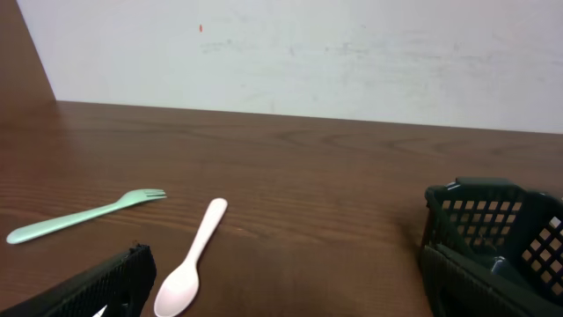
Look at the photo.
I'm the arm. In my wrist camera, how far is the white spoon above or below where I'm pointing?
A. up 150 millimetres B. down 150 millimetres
B
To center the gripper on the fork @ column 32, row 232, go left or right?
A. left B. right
A
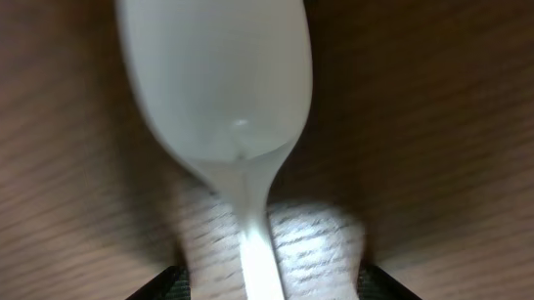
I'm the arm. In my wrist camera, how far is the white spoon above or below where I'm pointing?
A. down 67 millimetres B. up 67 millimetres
B
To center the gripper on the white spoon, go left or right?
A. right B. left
B
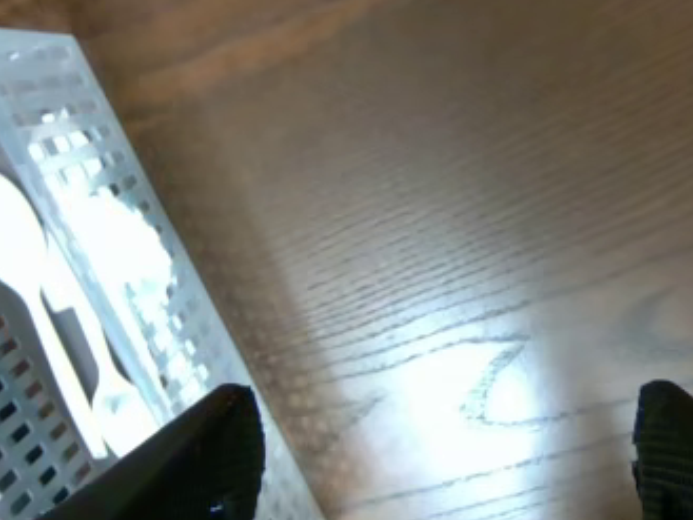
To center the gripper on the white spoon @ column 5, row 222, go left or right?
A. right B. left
B
